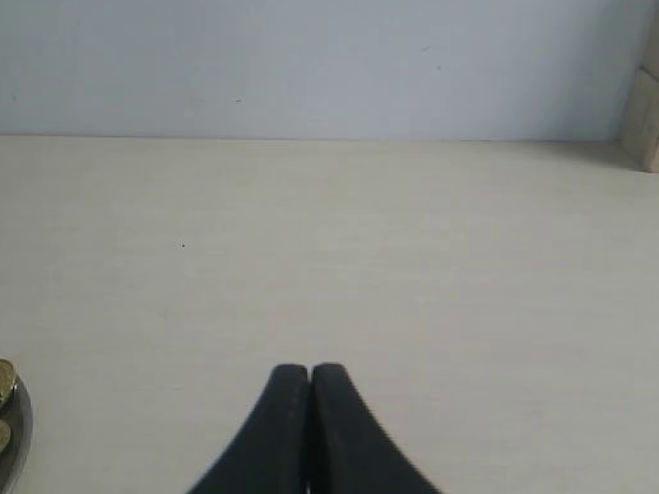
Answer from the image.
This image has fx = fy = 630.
Straight-line distance, pixel <49, 138> to the plate at <12, 443> (centimetres)? Use a full sentence.
Going straight from pixel <49, 138> to the plate at <12, 443> covers 45.7 cm.
How far off is the plate at <12, 443> from whoever took this picture (centimetres)? Use a full sentence.
The camera sees the plate at <12, 443> at a depth of 32.4 cm.
Estimate the distance from the camera to pixel <620, 71>. Use centimetres. Use a full sentence.
Measured from the camera, pixel <620, 71> is 63.7 cm away.
Does pixel <115, 329> lie farther from the camera than pixel <553, 485>?
yes
I need the actual distance from pixel <66, 136> to pixel <620, 71>, not the on-screen one. Use centimetres. Use a full sentence.
From pixel <66, 136> to pixel <620, 71> it is 58.8 cm.
How far back from the lens is pixel <626, 52> (centimetres)? Use a full sentence.
Judging by eye, pixel <626, 52> is 62.6 cm from the camera.
What's the camera depth reading for pixel <66, 136> (centimetres)? Use a full sentence.
The depth at pixel <66, 136> is 69.7 cm.
From the camera, how far is pixel <590, 83> (centimetres)? Use a full sentence.
Pixel <590, 83> appears at a camera distance of 64.6 cm.
